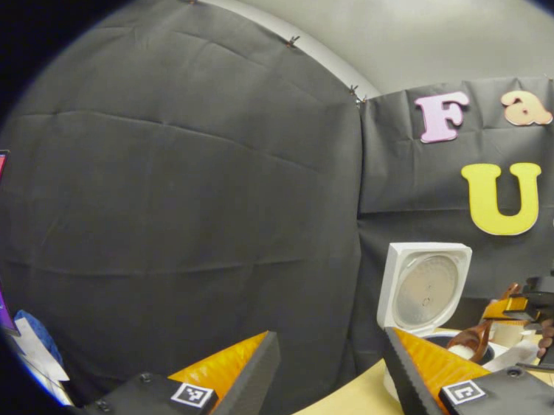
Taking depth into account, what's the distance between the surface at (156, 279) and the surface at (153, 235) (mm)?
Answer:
119 millimetres
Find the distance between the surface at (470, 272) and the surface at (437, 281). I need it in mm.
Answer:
448 millimetres
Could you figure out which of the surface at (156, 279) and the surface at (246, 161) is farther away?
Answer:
the surface at (246, 161)
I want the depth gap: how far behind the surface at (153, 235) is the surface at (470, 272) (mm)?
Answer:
154 millimetres
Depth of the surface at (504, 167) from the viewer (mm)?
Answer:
624 millimetres
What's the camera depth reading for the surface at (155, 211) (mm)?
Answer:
528 millimetres
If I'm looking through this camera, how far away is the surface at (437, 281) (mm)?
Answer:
451 millimetres
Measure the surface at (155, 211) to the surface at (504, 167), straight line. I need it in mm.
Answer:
1240 millimetres
